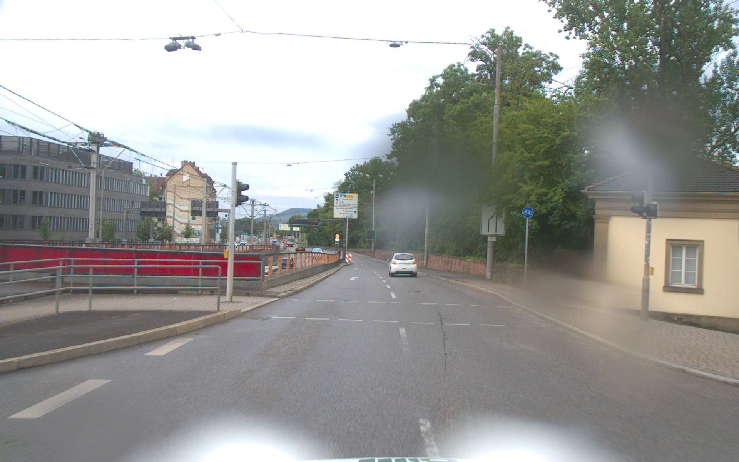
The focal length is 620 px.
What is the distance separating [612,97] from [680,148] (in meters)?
5.67

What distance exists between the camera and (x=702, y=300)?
21665 mm

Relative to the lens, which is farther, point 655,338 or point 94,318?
point 94,318

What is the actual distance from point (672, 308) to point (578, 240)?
5.72 m

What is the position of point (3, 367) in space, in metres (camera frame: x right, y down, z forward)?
(-4.05, 1.46, 6.76)

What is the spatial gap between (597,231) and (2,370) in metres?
20.4

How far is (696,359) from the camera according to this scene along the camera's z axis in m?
8.14

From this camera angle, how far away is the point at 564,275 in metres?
28.9

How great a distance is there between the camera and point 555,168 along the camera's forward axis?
29.7 meters

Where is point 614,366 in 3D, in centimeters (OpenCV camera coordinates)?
(302, 167, 784)

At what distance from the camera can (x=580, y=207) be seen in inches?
1229

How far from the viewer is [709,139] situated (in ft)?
118

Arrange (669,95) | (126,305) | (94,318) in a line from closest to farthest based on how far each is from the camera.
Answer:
(94,318) → (126,305) → (669,95)

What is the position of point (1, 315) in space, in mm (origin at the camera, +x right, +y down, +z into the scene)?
(-7710, 1734, 12816)

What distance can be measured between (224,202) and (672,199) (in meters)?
49.9

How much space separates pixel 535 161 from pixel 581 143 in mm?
2440

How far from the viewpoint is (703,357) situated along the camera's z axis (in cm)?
833

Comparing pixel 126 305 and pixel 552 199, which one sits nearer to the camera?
pixel 126 305

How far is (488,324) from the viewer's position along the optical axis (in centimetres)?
1298

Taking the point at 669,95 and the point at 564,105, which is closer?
the point at 564,105

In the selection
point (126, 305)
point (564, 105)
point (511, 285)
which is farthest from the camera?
point (564, 105)

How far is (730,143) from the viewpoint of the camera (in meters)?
36.1

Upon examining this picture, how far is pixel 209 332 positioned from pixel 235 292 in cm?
469
